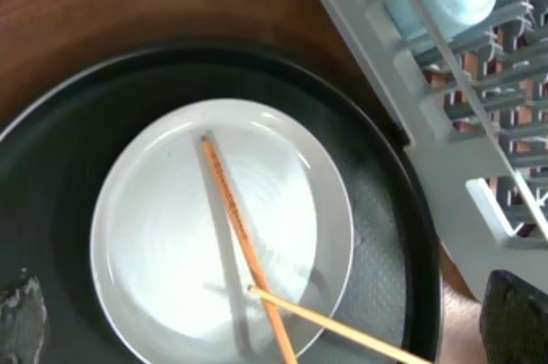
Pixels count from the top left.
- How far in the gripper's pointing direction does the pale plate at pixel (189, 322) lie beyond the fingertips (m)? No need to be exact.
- Counting only the direction the gripper points, the pale plate at pixel (189, 322) is ahead of the jaw tips by 0.18 m.
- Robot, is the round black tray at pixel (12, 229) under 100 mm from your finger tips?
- no
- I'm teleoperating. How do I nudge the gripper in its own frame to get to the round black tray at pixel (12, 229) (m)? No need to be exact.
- The fingertips will meet the round black tray at pixel (12, 229) after a gripper-frame move of 0.15 m to the left, 0.13 m down and 0.18 m forward.
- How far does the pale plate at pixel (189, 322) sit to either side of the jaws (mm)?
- Seen from the wrist camera, the pale plate at pixel (189, 322) is offset from the fingertips by 52 mm to the left.
